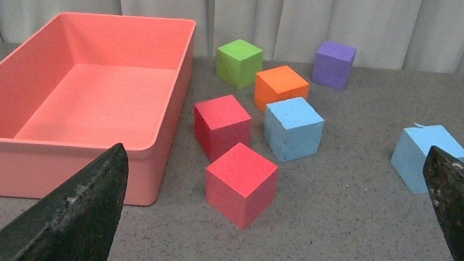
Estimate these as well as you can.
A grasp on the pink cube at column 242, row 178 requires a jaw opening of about 8.5 cm.
